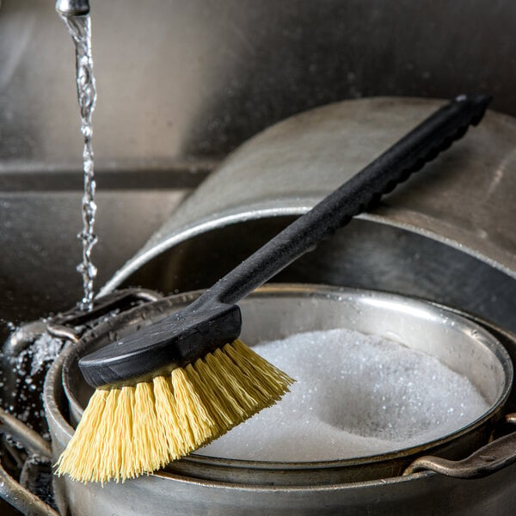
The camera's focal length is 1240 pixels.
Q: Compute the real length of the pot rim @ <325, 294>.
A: About 35.2 centimetres
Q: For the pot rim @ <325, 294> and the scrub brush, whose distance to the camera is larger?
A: The pot rim
